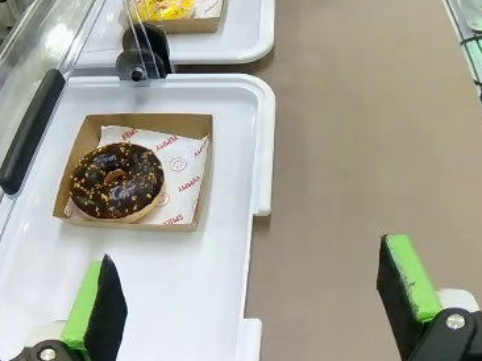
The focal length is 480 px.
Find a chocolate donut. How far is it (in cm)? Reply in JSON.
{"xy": [117, 181], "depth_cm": 45.1}
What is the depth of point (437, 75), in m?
0.54
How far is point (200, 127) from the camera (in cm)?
50.1
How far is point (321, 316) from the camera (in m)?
0.37
